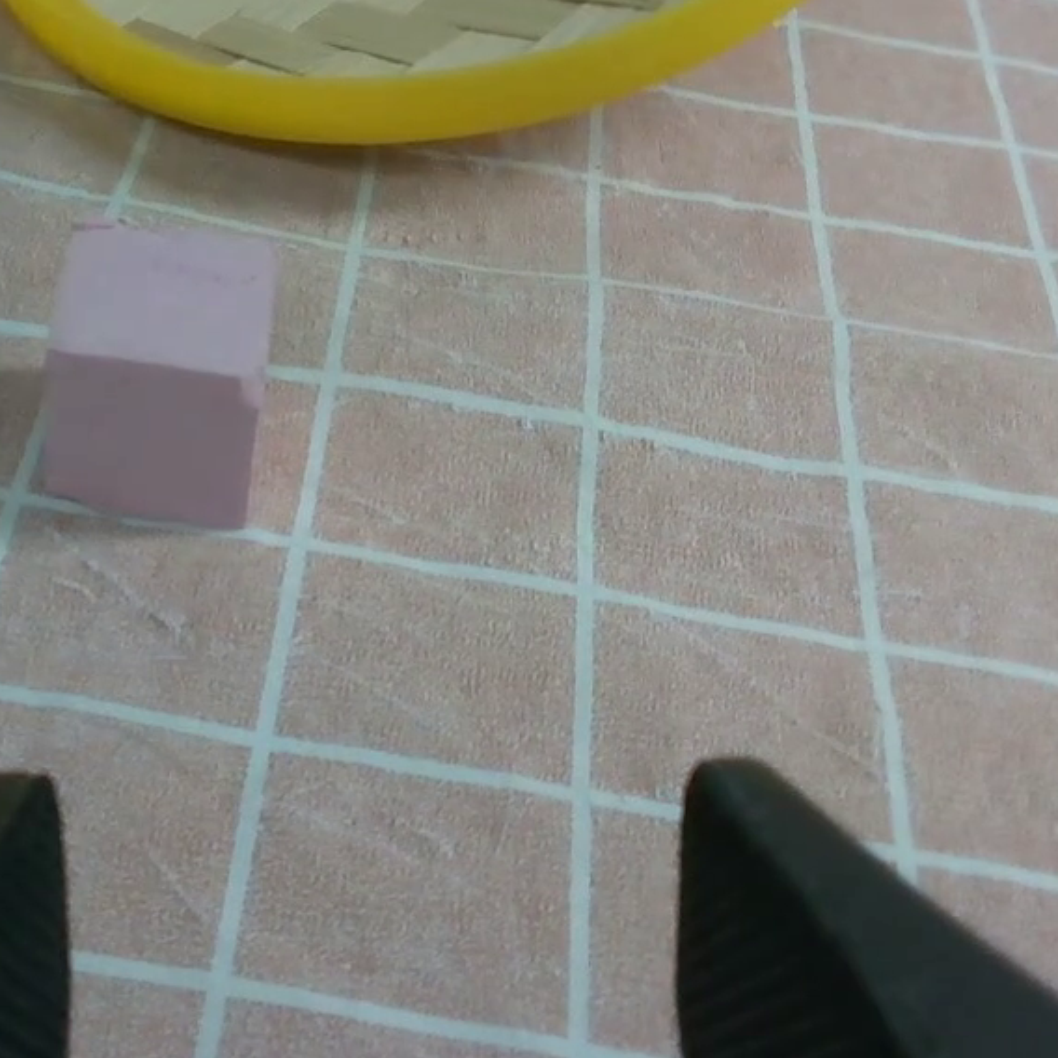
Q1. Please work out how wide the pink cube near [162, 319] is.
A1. 3.4 centimetres

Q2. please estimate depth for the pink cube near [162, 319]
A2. 26.5 centimetres

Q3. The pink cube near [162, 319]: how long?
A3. 4.7 centimetres

